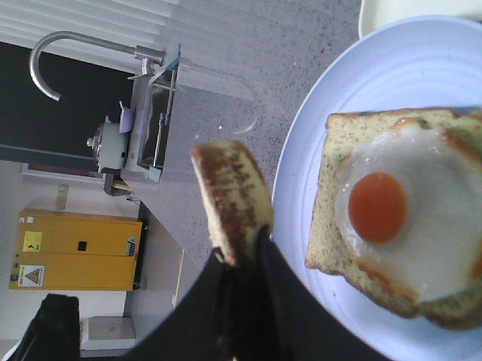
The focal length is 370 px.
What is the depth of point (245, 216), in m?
0.10
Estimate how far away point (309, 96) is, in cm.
28.5
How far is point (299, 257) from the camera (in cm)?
27.6
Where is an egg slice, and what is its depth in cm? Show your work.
Pixel: (392, 218)
Opposite edges: (408, 119), (408, 298)
Span in pixels = 298 - 119 = 179 px
True span ~ 7.6 cm
Distance = focal length * true span / span in pixels = 370 * 7.6 / 179 = 15.7 cm
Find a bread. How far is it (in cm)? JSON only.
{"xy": [230, 192], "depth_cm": 10.6}
